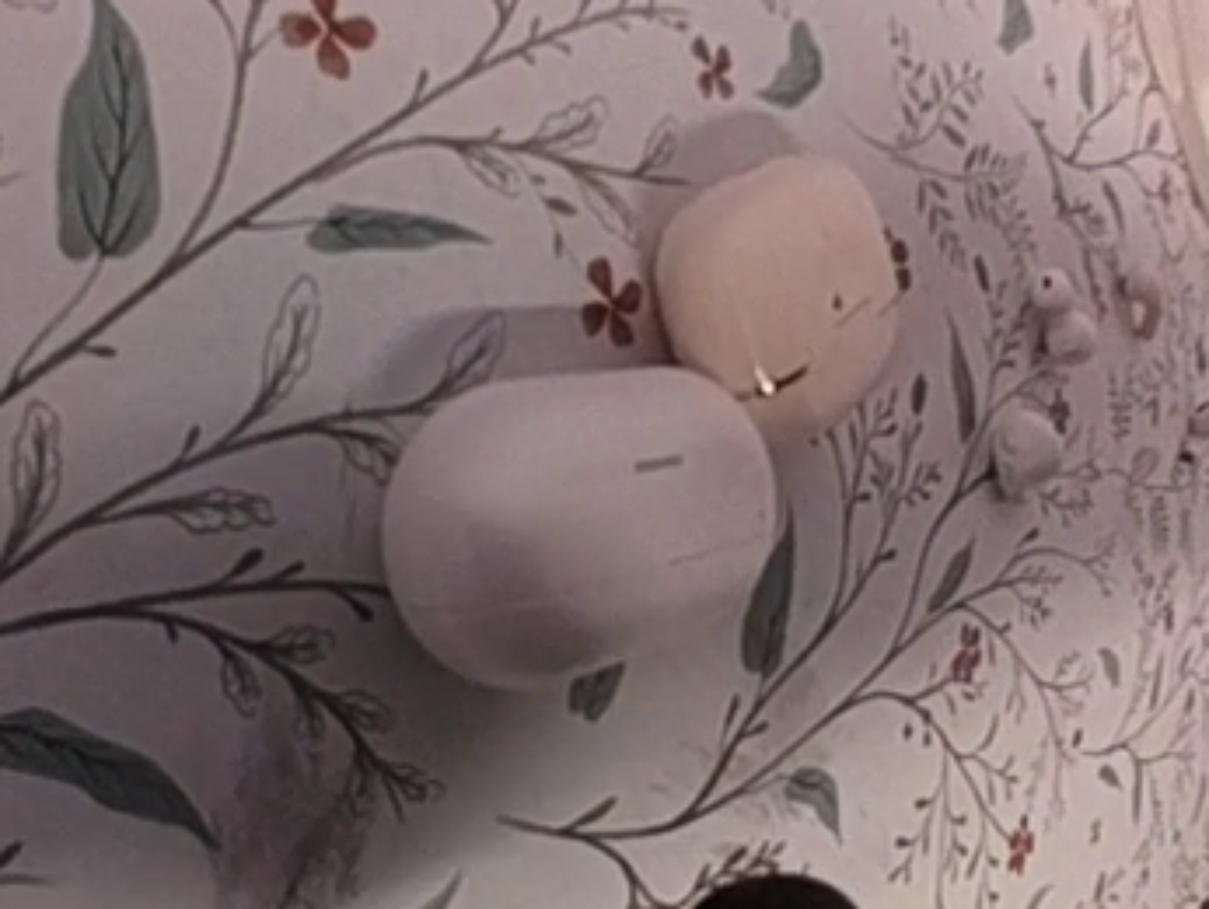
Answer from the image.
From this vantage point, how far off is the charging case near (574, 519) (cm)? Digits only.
14.4
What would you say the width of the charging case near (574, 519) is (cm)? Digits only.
3.7
